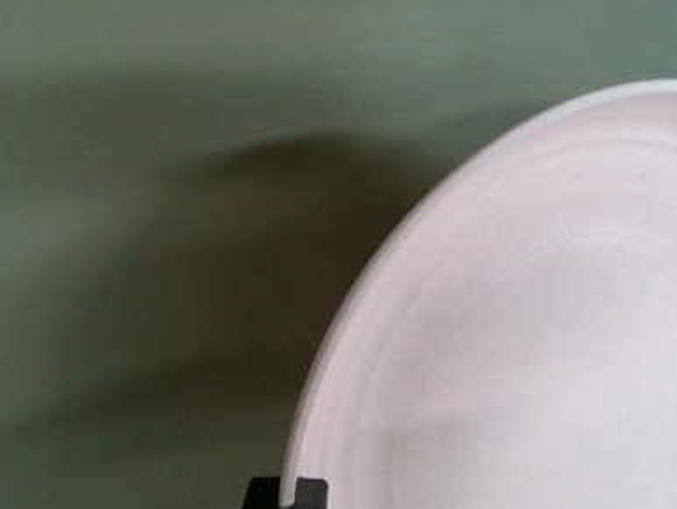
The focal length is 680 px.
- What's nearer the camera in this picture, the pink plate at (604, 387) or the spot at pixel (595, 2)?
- Looks like the pink plate at (604, 387).
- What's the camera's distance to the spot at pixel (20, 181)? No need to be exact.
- Approximately 18cm.
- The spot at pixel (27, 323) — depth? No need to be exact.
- Approximately 19cm.
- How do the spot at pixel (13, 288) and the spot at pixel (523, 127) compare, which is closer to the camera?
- Looks like the spot at pixel (523, 127).
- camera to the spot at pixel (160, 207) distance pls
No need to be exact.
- Its depth is about 20cm.
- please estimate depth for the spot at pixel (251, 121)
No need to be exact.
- 21cm.
